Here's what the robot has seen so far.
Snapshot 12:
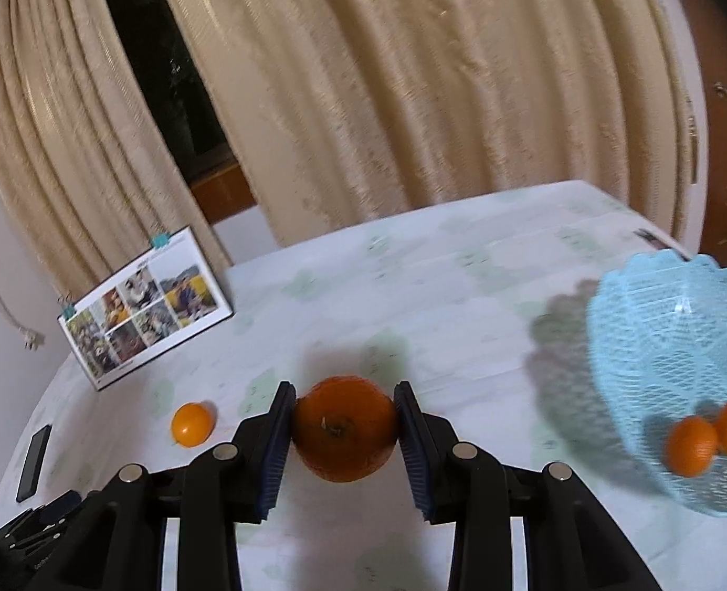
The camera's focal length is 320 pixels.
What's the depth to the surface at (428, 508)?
Approximately 0.064m.

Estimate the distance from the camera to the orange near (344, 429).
Approximately 0.096m.

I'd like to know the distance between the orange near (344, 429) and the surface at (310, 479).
Approximately 0.138m.

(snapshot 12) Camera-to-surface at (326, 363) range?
Approximately 0.293m.

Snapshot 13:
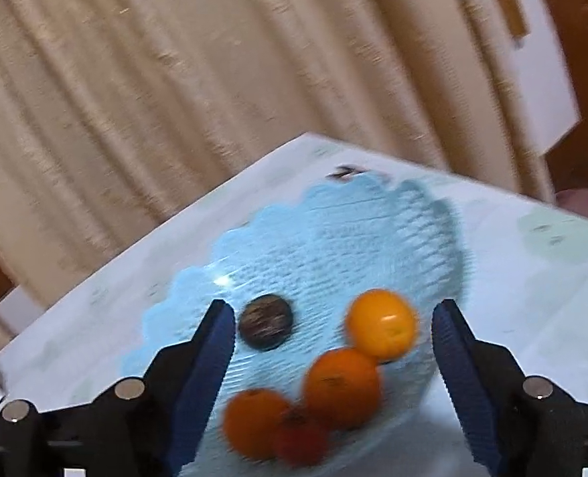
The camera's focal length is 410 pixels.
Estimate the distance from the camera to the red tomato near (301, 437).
Approximately 0.160m.

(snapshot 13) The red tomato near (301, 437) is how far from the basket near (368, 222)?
Approximately 0.148m.

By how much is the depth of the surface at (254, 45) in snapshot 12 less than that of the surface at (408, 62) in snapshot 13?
0.377m.

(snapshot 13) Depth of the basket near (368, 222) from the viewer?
Approximately 0.263m.

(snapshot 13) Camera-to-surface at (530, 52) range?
Approximately 1.061m.

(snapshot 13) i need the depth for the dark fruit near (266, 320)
Approximately 0.254m.

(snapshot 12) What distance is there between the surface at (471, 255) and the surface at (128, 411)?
Approximately 0.476m.

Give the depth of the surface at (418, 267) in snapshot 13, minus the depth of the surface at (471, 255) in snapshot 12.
-0.137m.

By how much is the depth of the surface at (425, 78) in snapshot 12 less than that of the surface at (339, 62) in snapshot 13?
0.234m.

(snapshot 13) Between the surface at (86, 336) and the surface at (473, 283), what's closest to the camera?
The surface at (473, 283).

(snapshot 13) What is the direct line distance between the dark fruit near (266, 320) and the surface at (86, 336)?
Approximately 0.320m.

